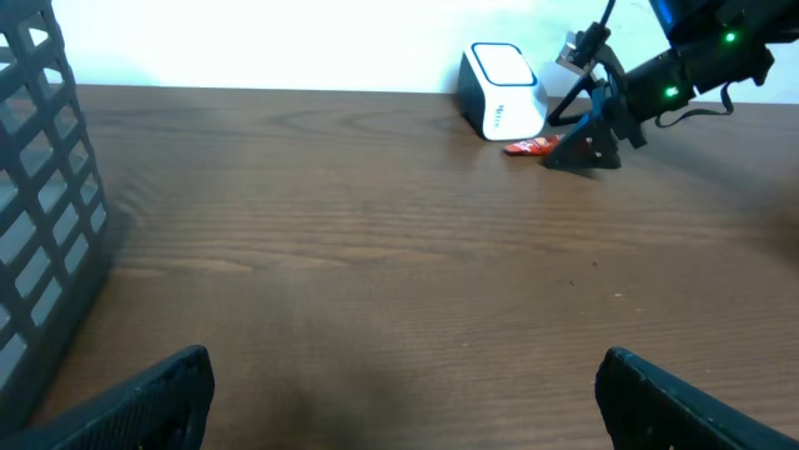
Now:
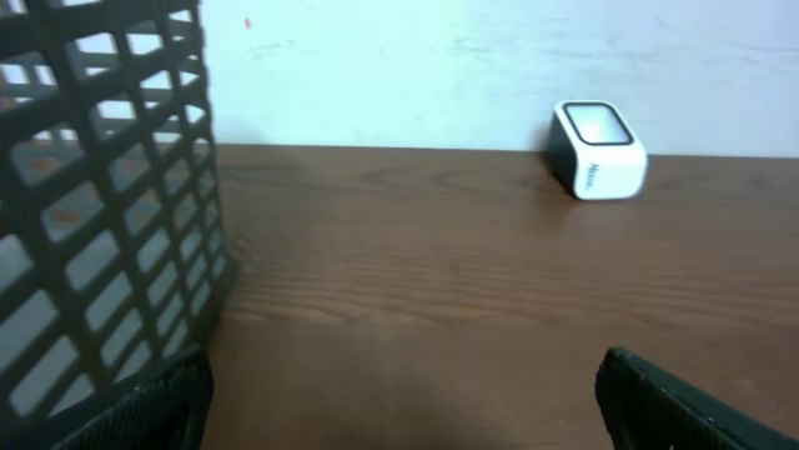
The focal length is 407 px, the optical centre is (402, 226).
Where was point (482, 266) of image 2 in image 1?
[394, 207]
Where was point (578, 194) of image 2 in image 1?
[486, 135]
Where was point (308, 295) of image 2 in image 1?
[212, 246]
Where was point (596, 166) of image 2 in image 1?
[502, 107]
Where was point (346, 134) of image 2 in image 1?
[248, 75]
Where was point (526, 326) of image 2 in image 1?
[435, 262]
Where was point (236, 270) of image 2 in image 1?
[126, 224]
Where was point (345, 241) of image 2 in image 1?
[250, 189]
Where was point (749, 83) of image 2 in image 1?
[637, 29]
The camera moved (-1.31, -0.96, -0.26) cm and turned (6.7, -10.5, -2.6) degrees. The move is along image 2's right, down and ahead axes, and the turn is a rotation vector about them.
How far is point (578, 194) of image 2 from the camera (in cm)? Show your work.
Match in image 1: (486, 135)
Lens distortion: small
With the camera's turn undone = (486, 135) rotated by (-6.7, 10.5, 2.6) degrees = (569, 186)
Disparity in x = 569 - 578 = -9 px, too small to triangulate
Estimated depth ≈ 49.0 cm
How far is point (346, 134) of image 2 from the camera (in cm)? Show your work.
Match in image 1: (248, 75)
Lens distortion: small
With the camera's turn undone = (248, 75) rotated by (-6.7, 10.5, 2.6) degrees = (338, 128)
Disparity in x = 338 - 346 = -8 px, too small to triangulate
Estimated depth ≈ 60.9 cm
